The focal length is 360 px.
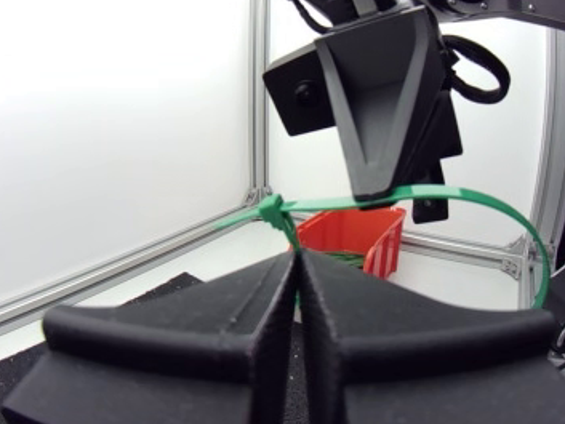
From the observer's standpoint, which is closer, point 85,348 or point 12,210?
point 85,348

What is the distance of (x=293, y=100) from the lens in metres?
0.196

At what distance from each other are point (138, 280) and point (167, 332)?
690 mm

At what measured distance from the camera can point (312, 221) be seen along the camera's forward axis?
656 millimetres

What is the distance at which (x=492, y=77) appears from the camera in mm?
603

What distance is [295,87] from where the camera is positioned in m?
0.192

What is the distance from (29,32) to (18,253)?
369 mm

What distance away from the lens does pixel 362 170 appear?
9.8cm

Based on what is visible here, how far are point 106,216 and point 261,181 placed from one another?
451 mm

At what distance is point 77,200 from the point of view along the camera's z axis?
594mm

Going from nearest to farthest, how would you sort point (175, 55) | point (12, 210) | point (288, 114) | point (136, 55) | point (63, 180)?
point (288, 114), point (12, 210), point (63, 180), point (136, 55), point (175, 55)

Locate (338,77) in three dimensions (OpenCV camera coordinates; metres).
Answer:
(0.021, -0.049, 0.126)

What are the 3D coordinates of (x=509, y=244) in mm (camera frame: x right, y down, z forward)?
(488, 85, 677)

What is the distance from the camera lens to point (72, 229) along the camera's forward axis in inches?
23.42

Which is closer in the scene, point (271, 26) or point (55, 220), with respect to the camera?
point (55, 220)

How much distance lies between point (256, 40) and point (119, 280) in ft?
2.164

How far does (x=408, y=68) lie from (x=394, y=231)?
1.794 ft

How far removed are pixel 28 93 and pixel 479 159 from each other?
85.9cm

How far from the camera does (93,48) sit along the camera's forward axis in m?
0.540

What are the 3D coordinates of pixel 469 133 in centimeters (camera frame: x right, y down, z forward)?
(38.9, -15.3, 66.9)

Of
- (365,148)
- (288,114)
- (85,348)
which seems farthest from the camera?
(288,114)

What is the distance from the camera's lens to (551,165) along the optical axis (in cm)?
55.9

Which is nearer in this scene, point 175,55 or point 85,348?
point 85,348
